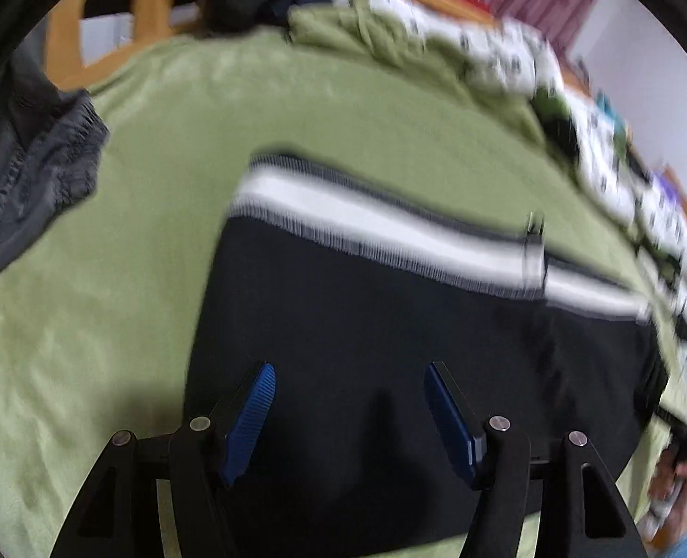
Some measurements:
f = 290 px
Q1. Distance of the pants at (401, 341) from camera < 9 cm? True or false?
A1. false

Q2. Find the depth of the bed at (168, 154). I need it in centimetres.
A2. 20.8 cm

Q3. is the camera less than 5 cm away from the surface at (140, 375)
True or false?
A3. false

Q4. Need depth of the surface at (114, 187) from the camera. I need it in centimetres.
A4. 17.4 cm

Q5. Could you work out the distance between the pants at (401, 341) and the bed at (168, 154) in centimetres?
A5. 24.7 cm

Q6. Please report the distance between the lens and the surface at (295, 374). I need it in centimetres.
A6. 14.3 cm

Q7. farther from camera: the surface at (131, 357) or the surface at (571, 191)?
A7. the surface at (571, 191)

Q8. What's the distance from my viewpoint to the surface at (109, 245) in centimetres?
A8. 14.9 cm

